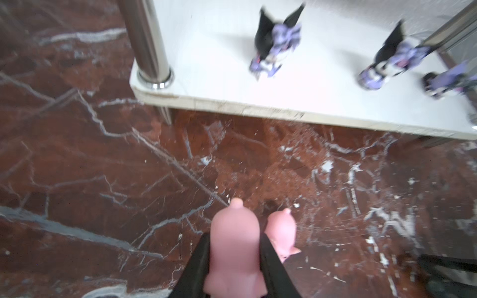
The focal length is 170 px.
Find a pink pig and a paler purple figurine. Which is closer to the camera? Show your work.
Pink pig: pixel (280, 230), depth ≈ 16.8 cm
Paler purple figurine: pixel (277, 36), depth ≈ 13.9 cm
Compare the depths: 13.9 < 16.8
Answer: paler purple figurine
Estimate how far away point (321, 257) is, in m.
0.192
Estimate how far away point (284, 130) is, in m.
0.248
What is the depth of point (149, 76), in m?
0.140
